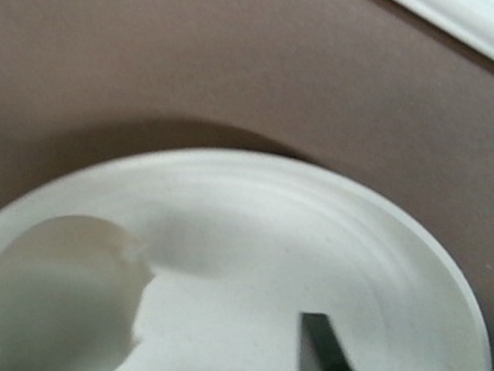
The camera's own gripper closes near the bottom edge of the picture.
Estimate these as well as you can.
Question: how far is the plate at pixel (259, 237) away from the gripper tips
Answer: 5 centimetres from the fingertips.

